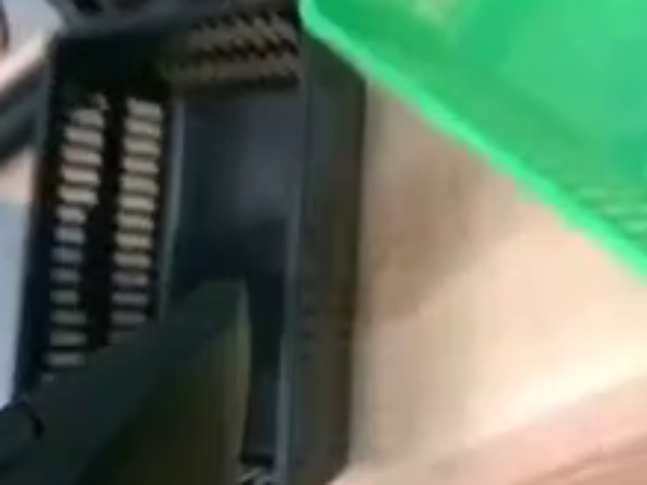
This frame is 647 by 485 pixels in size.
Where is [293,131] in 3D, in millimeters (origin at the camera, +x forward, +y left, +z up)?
(329, 10, 38)

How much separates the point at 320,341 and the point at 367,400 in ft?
0.092

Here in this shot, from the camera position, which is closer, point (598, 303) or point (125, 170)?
point (598, 303)

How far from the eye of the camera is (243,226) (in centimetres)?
33.7

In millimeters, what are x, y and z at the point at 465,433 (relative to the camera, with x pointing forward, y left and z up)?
(285, -42, -55)

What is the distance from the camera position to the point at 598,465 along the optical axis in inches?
10.32

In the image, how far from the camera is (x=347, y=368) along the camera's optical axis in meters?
0.307

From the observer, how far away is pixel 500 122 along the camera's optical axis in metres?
0.251

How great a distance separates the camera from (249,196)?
0.337 metres

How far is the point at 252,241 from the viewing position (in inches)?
13.18

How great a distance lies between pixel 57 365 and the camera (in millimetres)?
328

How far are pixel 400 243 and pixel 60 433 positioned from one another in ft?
0.771

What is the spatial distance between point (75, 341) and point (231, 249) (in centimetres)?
6.0

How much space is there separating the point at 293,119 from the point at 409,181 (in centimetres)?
5.2

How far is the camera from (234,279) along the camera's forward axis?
0.338 m

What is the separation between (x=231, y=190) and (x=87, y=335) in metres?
0.069

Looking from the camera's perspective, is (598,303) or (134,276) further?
(134,276)

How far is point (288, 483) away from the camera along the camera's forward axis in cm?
27.6

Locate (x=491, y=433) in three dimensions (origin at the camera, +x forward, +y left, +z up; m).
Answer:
(0.280, -0.049, -0.055)

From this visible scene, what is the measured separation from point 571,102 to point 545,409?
0.088m
